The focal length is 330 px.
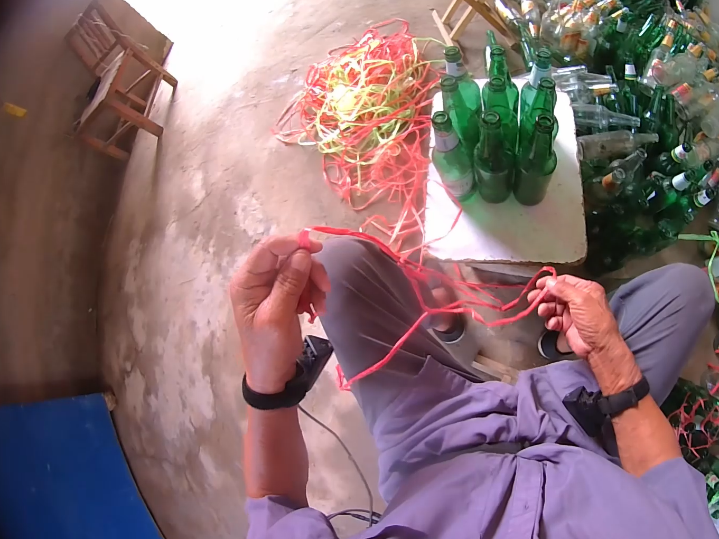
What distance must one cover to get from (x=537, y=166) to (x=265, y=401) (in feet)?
1.59

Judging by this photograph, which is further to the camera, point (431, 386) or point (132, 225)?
point (132, 225)

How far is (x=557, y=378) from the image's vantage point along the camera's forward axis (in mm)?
401

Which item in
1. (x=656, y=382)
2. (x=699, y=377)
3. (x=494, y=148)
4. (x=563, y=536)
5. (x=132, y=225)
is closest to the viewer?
(x=563, y=536)

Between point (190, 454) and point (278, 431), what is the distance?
1.14 meters

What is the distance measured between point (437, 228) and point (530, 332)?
389mm

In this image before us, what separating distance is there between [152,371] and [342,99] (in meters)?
1.29

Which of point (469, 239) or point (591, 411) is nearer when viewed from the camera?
point (591, 411)

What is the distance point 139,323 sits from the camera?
50.51 inches

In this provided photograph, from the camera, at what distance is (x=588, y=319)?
303 millimetres

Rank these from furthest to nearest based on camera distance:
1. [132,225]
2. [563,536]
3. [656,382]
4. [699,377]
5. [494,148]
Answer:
1. [132,225]
2. [699,377]
3. [494,148]
4. [656,382]
5. [563,536]

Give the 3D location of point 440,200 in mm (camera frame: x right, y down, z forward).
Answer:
(161, -142, 635)

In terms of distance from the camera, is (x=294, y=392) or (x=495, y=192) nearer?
(x=294, y=392)

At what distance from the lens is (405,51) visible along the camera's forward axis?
951 millimetres

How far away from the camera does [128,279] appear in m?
1.32

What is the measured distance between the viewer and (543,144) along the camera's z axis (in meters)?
0.39

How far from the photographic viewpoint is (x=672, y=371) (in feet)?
0.86

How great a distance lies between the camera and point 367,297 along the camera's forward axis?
414 millimetres

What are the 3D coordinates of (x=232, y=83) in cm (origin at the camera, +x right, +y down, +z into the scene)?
(-63.1, -84.6, 125.4)

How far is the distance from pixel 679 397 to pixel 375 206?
97.4 centimetres

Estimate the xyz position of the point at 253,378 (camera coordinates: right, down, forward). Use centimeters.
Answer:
(-10.3, 9.9, 28.3)

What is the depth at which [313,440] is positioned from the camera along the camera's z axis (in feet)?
2.88

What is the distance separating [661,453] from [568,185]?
1.726ft
